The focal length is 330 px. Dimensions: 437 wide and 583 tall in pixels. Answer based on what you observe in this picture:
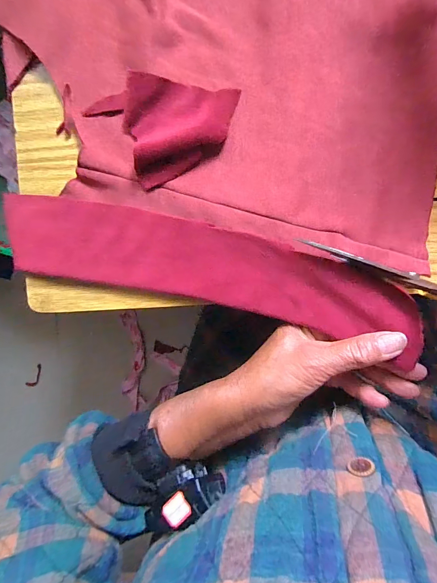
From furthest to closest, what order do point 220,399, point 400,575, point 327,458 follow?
point 220,399, point 327,458, point 400,575

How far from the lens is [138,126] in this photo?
0.251 metres

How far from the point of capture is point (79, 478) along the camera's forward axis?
27.4cm

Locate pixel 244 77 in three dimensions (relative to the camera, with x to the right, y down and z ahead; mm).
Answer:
(21, -169, 251)

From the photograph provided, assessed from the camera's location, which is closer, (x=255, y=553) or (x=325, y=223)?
(x=255, y=553)

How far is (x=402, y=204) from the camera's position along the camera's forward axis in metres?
0.256

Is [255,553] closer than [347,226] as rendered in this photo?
Yes

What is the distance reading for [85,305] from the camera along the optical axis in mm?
280

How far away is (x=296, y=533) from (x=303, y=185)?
0.226 m

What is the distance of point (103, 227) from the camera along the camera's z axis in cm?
26.1

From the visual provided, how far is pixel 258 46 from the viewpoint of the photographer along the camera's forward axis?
24.8 cm

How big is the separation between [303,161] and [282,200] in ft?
0.115

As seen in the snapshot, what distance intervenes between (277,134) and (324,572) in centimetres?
27.3

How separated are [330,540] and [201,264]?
187mm

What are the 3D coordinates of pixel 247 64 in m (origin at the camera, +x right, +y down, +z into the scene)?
(0.023, -0.180, 0.250)

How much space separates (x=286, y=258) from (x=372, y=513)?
0.547ft

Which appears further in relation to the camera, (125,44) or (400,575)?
(125,44)

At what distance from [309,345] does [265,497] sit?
0.104 m

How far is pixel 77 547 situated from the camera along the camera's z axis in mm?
244

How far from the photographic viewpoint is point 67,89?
25.1 centimetres

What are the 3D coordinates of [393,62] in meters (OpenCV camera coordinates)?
(0.138, -0.180, 0.245)

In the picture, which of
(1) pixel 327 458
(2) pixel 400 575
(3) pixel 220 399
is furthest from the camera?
(3) pixel 220 399

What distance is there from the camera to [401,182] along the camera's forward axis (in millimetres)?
255
